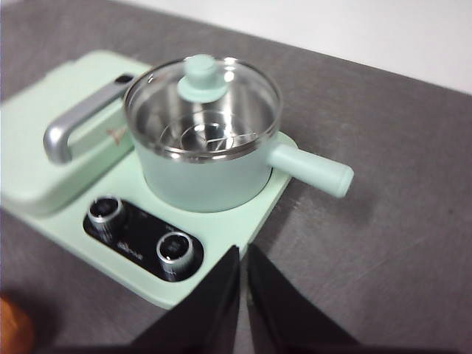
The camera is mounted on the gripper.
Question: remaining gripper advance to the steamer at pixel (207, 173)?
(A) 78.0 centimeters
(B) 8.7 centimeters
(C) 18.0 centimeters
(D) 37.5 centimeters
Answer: C

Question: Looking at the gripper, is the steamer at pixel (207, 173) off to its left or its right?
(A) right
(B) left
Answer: B

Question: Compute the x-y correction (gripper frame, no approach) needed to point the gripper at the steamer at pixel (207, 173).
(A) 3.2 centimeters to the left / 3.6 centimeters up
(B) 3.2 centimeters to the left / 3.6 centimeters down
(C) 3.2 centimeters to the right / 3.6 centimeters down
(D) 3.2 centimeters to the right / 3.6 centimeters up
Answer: B

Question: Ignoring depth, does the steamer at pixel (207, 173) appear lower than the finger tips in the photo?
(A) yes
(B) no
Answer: B

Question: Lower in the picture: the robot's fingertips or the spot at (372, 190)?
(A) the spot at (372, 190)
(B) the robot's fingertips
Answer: B

